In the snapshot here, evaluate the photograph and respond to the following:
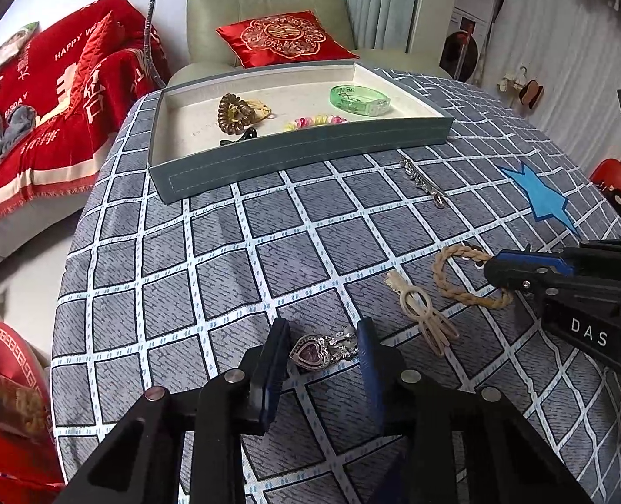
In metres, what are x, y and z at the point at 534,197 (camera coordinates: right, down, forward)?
(0.251, -0.064, 0.221)

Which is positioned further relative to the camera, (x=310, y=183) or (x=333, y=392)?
(x=310, y=183)

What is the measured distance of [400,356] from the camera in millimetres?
86

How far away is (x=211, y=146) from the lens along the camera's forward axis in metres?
0.23

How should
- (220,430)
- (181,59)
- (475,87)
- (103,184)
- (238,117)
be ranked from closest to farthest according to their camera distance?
(220,430)
(103,184)
(238,117)
(475,87)
(181,59)

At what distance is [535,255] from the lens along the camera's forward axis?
0.12 meters

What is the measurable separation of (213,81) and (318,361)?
354mm

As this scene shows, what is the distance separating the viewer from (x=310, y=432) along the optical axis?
101 mm

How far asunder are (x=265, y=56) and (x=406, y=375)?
3.101ft

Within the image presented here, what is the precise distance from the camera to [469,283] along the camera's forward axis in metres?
0.15

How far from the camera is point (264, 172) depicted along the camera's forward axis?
7.95 inches

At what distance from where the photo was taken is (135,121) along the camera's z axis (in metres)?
0.27

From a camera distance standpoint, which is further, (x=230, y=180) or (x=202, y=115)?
(x=202, y=115)

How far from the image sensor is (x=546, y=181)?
24.9cm

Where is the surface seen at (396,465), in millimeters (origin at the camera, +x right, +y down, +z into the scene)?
(38, 98, 89)

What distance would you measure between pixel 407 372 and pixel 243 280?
4.03 inches

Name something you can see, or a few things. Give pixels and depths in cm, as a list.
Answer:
- heart-shaped pendant (315,350): 12.4 cm
